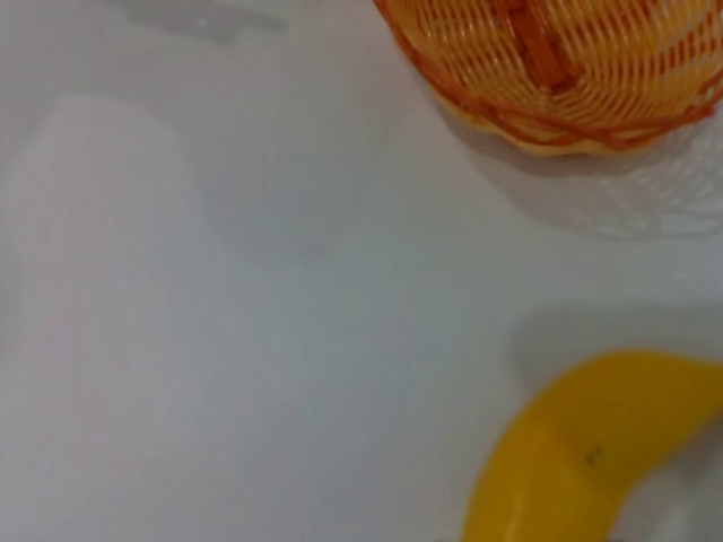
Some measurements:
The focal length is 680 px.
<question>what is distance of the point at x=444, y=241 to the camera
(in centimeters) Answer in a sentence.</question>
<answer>In this image, the depth of the point at x=444, y=241 is roughly 24.7 centimeters.</answer>
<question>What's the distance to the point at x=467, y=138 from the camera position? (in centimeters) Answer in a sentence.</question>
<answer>The point at x=467, y=138 appears at a camera distance of 26.3 centimeters.</answer>
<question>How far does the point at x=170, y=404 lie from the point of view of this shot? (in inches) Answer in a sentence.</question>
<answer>The point at x=170, y=404 sits 9.3 inches from the camera.</answer>
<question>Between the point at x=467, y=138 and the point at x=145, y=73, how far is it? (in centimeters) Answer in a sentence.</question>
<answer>The Euclidean distance from the point at x=145, y=73 to the point at x=467, y=138 measures 14.1 centimeters.</answer>
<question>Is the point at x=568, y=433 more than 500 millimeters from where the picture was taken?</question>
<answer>No.</answer>
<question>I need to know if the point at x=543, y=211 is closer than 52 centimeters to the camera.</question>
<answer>Yes.</answer>
